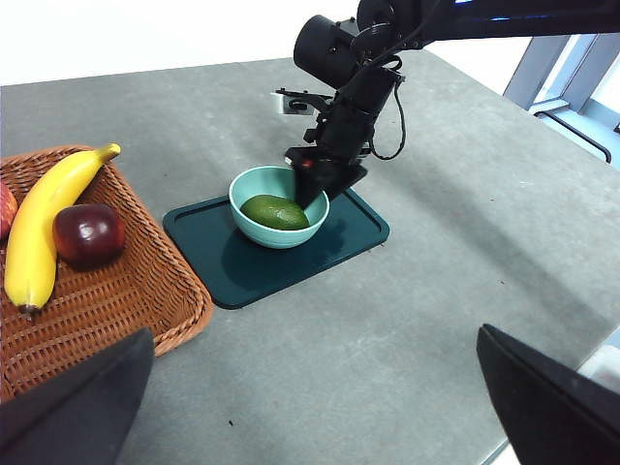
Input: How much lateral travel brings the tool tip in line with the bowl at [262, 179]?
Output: Estimate: 7.0 centimetres left.
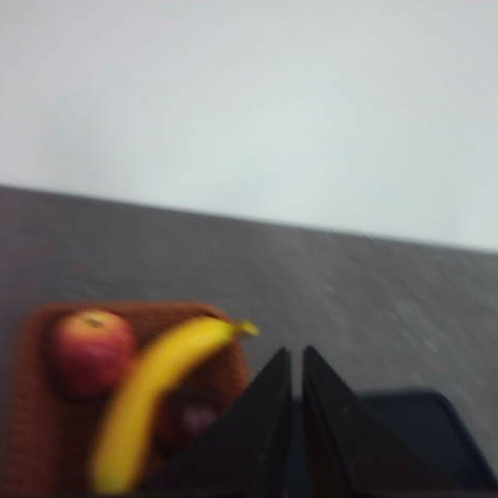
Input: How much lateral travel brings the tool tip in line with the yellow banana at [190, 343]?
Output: Estimate: 10.6 centimetres left.
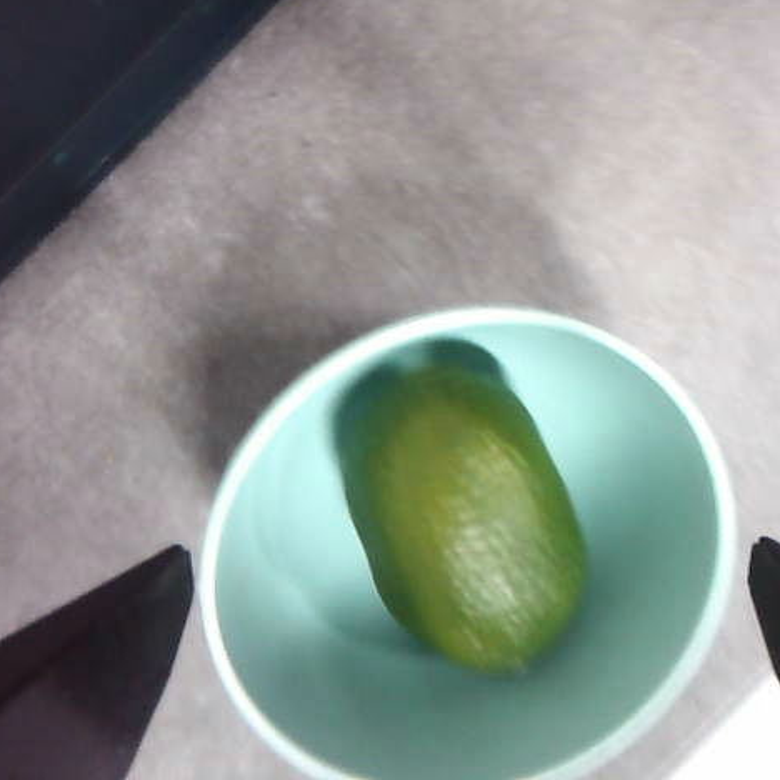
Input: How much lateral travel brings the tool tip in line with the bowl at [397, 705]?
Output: Estimate: 2.1 centimetres left.
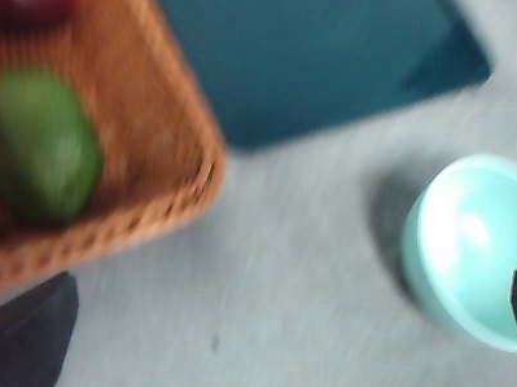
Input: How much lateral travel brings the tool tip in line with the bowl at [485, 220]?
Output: Estimate: 13.6 centimetres right.
